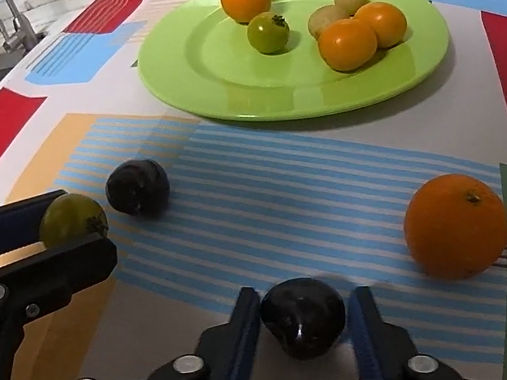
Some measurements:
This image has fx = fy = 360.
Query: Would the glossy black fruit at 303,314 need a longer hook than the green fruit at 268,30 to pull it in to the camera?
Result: No.
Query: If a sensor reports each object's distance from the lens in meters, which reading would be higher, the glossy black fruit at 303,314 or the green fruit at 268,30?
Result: The green fruit.
